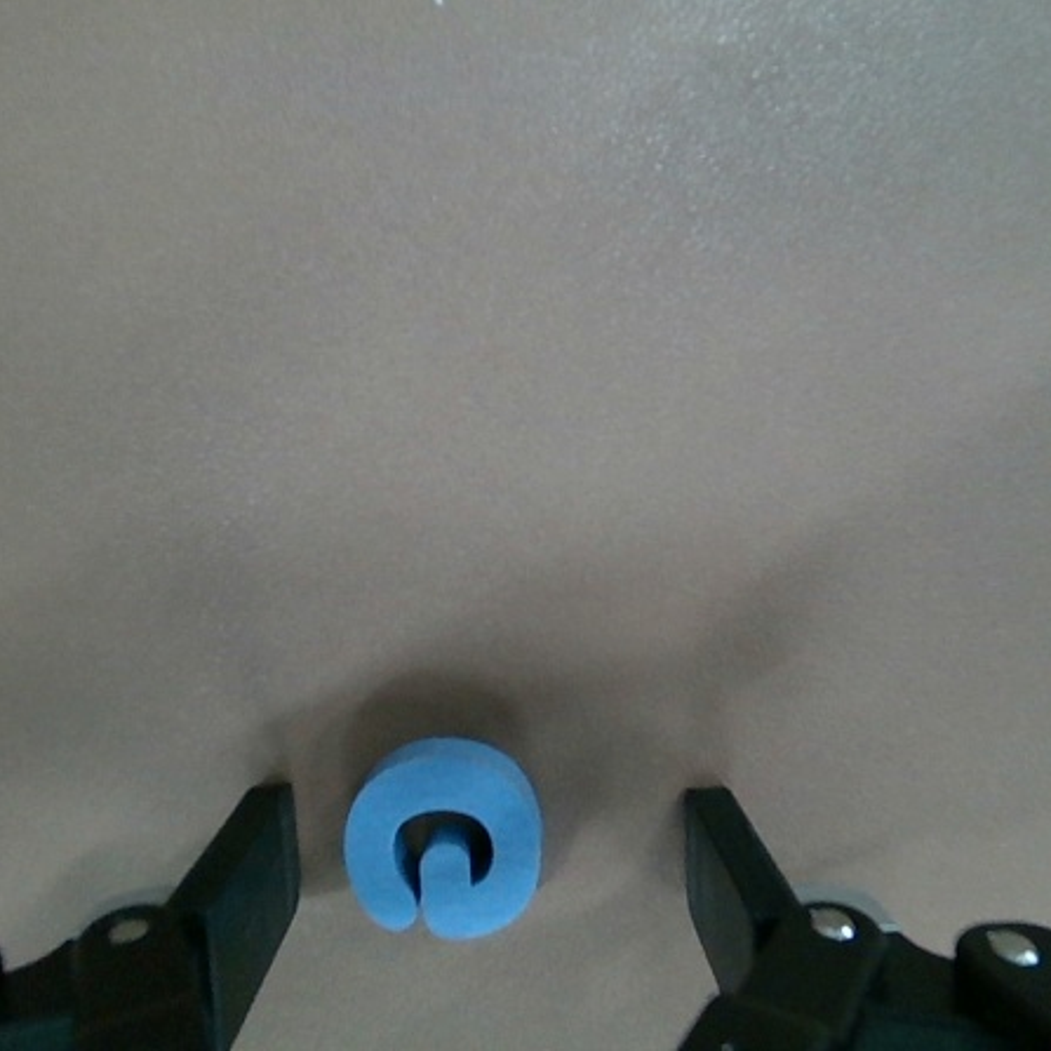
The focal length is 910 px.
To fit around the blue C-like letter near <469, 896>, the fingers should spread 3 cm.
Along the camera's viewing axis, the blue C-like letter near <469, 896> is 14 cm out.
